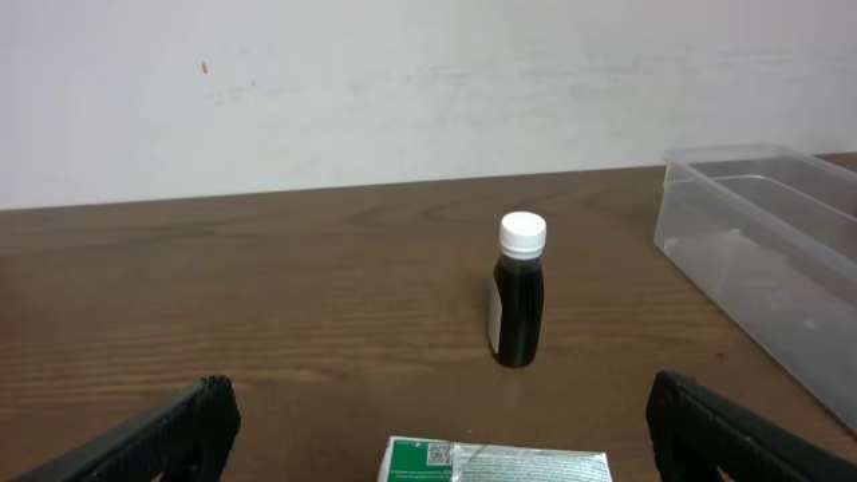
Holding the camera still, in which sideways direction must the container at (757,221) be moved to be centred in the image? left
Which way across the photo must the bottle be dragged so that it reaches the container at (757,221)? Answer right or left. right
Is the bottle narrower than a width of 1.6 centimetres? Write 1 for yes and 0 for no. 0
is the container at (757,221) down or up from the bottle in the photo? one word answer up
